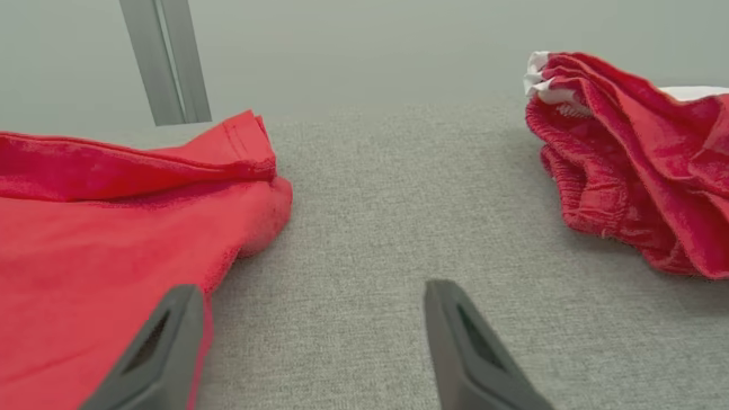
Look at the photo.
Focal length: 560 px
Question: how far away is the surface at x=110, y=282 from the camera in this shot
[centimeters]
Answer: About 20.1 cm

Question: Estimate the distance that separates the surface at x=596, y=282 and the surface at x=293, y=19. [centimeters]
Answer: About 52.3 cm

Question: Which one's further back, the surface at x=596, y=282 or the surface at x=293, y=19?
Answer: The surface at x=293, y=19

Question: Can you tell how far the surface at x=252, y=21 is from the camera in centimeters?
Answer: About 65.8 cm

